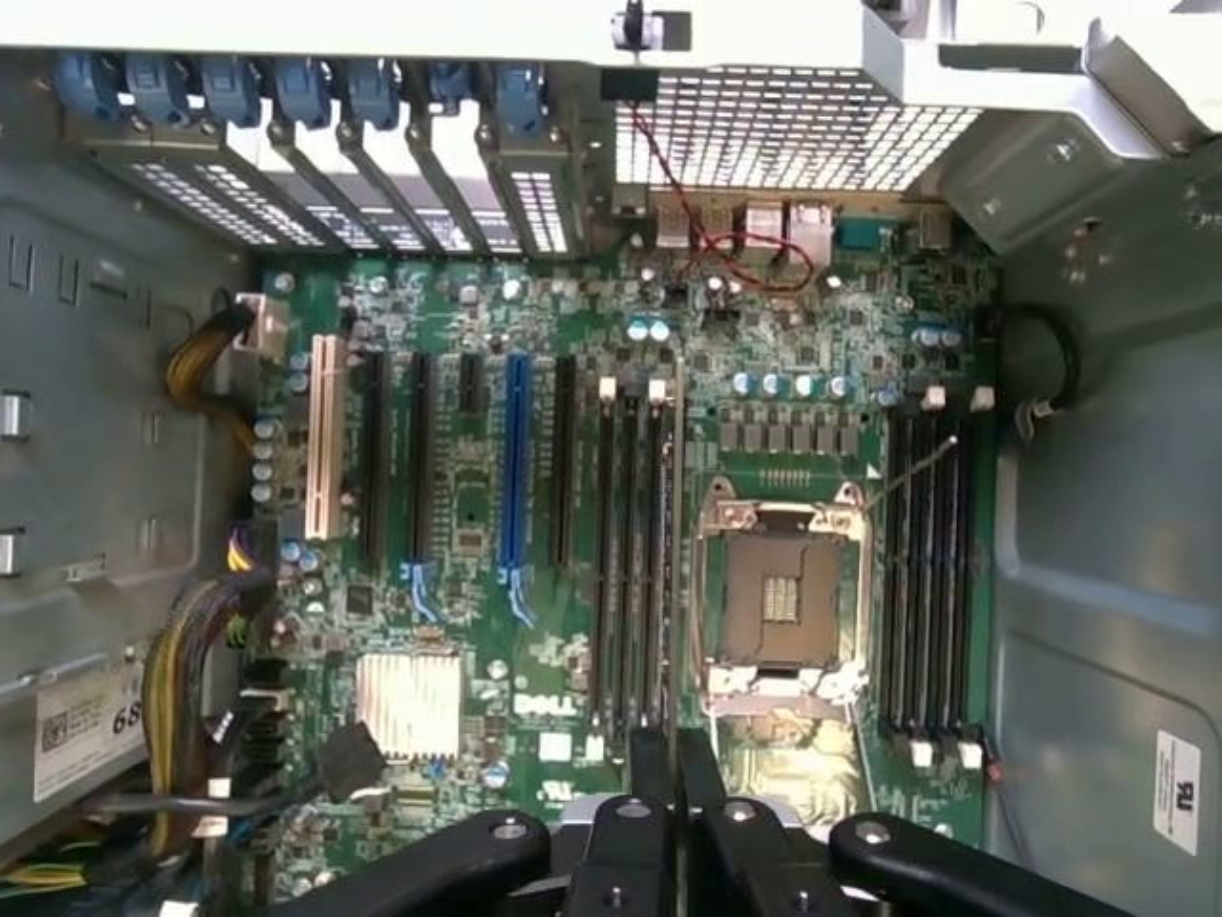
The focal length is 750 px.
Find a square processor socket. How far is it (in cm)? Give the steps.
Position in the image: (783, 577)
Opposite edges: (777, 668), (783, 536)
Apparent size = sqrt((783 - 777)**2 + (668 - 536)**2) = 132 px
True size ~ 5.7 cm
Depth = focal length * true size / apparent size = 750 * 5.7 / 132 = 32.4 cm
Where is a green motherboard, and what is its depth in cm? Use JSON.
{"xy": [617, 472], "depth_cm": 32.6}
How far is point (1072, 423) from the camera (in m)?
0.276
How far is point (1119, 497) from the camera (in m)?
0.246
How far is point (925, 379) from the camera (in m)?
0.322
